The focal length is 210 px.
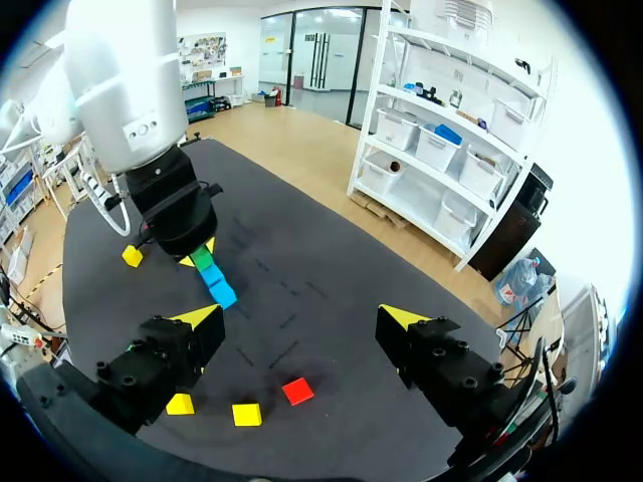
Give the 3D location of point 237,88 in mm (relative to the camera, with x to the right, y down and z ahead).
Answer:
(-1472, -3048, 3509)

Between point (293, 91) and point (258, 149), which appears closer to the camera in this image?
point (258, 149)

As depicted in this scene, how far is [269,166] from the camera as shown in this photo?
2.020 meters

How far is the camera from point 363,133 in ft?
4.554

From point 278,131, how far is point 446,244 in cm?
250.6

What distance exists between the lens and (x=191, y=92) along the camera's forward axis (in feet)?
9.887

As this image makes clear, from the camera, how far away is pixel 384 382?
245mm

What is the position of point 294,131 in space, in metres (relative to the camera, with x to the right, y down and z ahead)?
(-0.185, -1.457, 2.748)

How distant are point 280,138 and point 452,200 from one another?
2.131 metres

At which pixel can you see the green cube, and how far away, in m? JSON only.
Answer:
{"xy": [203, 258], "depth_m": 0.299}

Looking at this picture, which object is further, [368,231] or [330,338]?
[368,231]

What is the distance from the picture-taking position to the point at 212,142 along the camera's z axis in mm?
732

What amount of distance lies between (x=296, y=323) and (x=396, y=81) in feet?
6.083

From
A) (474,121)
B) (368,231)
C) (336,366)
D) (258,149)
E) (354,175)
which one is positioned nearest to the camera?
(336,366)

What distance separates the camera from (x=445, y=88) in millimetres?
1083

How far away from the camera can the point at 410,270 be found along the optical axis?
1.294 feet

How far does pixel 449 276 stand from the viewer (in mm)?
1279

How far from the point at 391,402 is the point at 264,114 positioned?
154.25 inches
